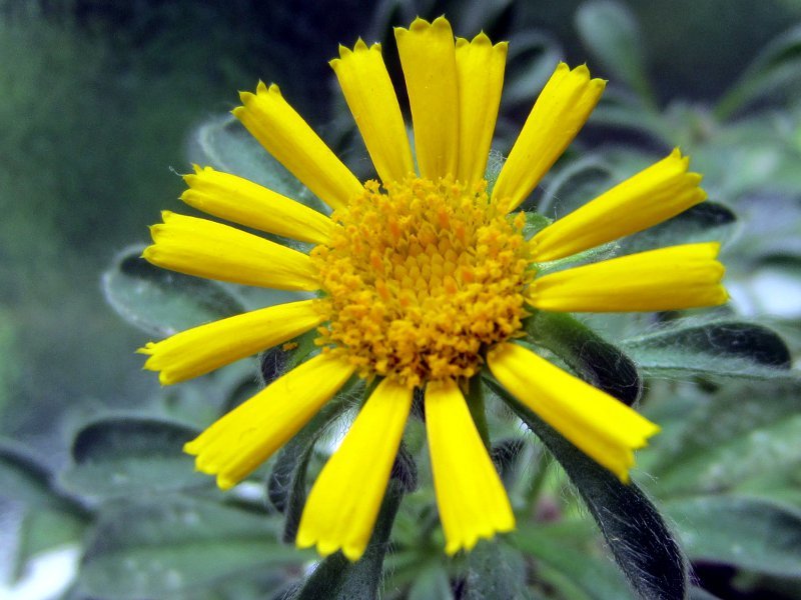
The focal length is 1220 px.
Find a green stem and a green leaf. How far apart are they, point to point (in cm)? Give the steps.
Green stem: at (479, 409), depth ≈ 8.2 cm
Green leaf: at (711, 349), depth ≈ 9.0 cm
Gap across the image ≈ 1.8 cm
Depth gap = 9.0 - 8.2 = 0.8 cm
Straight-line distance = √(gap across the image² + depth gap²) = √(1.8² + 0.8²) = 2.0 cm
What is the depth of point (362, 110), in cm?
9.0
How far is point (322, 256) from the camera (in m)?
0.090
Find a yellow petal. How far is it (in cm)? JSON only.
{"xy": [636, 282], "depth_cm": 7.8}
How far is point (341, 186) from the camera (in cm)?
9.2
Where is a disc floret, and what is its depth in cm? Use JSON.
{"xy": [422, 280], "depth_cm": 8.9}
